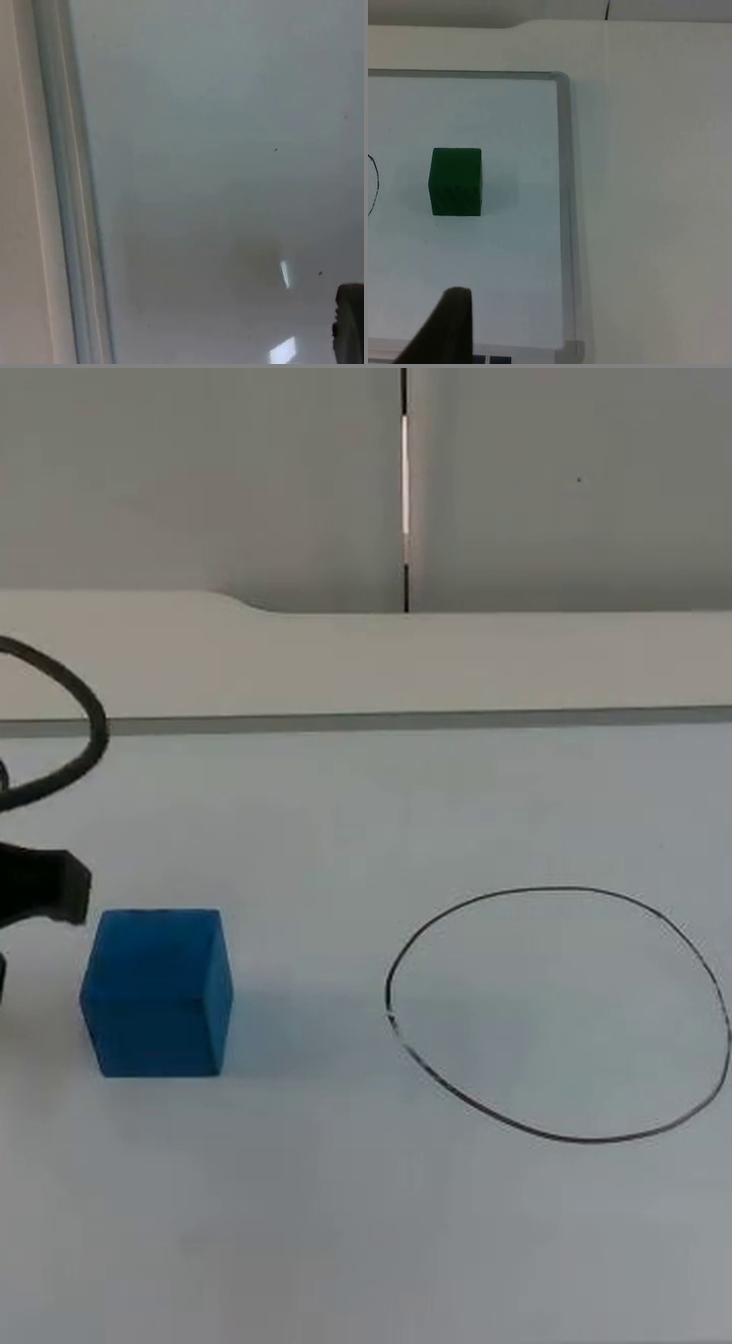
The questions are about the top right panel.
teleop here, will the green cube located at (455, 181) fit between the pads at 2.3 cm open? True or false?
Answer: False
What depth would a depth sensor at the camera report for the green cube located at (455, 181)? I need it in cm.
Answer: The camera is 43.5 cm from the green cube located at (455, 181).
